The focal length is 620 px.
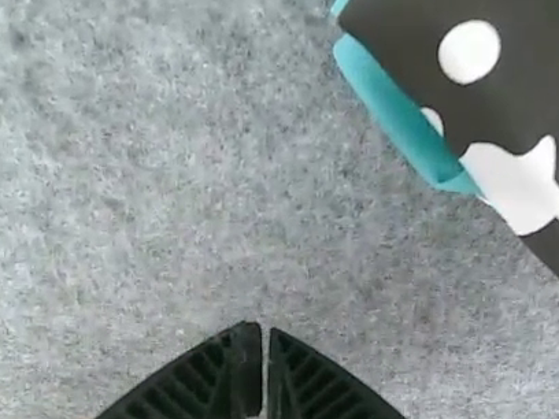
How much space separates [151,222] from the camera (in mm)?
208

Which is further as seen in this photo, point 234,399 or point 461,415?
point 461,415

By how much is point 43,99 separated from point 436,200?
124mm

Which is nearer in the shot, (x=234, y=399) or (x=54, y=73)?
(x=234, y=399)

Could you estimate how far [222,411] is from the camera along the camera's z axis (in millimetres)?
111

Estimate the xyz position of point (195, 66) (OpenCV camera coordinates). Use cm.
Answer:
(-2.4, -4.1, 18.2)

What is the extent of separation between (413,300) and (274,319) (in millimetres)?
50

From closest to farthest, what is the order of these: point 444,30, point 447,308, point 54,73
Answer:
point 444,30 < point 54,73 < point 447,308

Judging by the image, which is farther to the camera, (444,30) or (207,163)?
(207,163)

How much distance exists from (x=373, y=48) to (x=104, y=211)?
11.8cm

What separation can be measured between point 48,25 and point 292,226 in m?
0.093

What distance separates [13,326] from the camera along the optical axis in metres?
0.235

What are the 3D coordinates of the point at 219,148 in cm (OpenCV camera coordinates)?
(-1.8, -1.9, 19.3)

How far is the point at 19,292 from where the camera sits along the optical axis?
227 mm

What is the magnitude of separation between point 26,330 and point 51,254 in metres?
0.039

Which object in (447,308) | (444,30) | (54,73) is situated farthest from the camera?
(447,308)

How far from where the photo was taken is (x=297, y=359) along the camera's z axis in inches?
4.77

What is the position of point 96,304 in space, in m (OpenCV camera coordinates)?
(-0.066, 0.035, 0.226)

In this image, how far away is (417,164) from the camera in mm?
146

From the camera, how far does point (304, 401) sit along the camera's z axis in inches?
4.20

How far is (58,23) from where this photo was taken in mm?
180

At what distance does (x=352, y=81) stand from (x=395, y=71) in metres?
0.030

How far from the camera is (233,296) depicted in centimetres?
21.9
